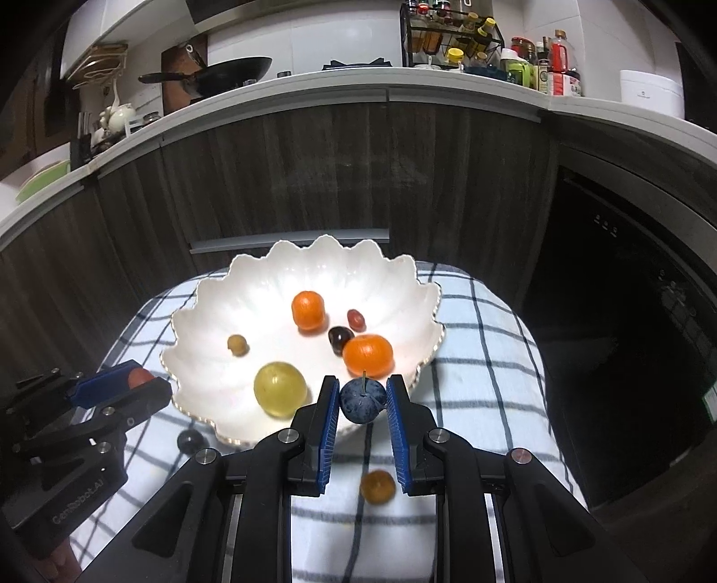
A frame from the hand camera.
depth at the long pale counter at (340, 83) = 411 millimetres.
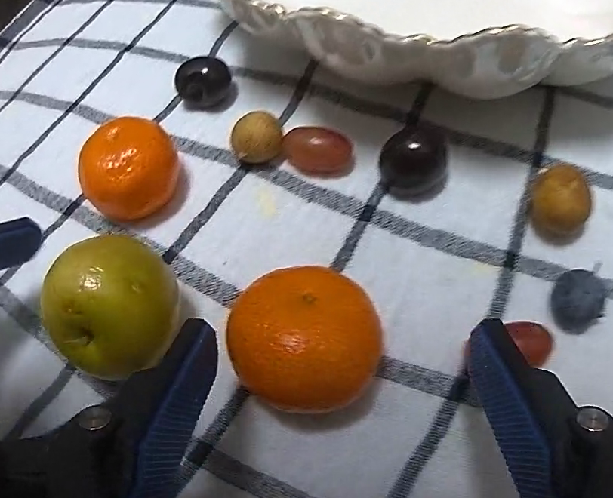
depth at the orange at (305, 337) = 123 millimetres.
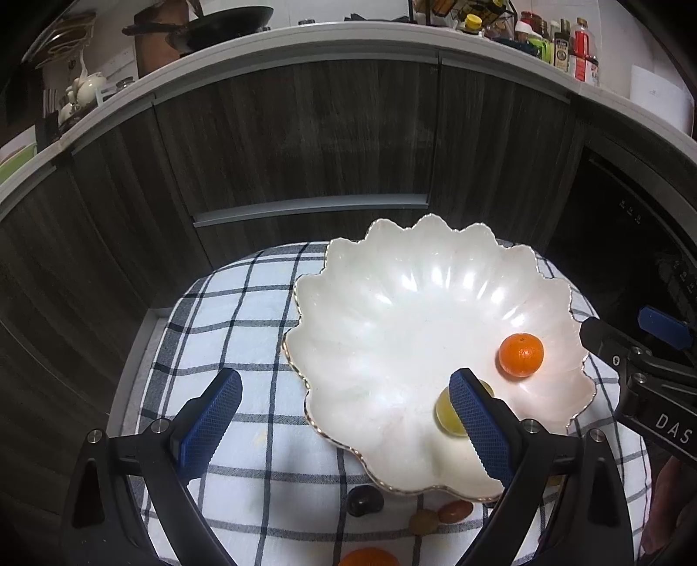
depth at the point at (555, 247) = 582 millimetres.
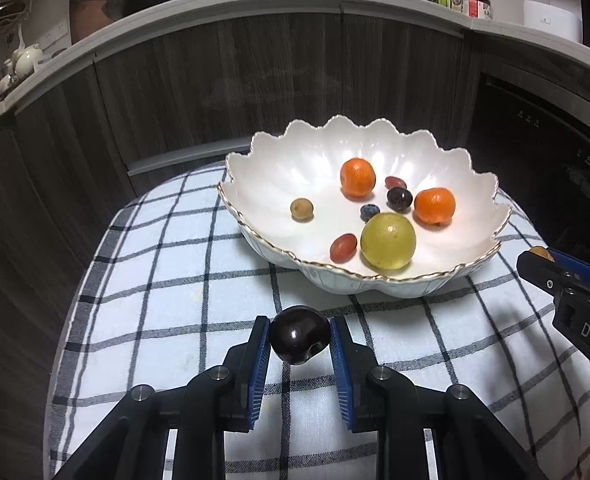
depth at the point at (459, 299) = 195 millimetres.
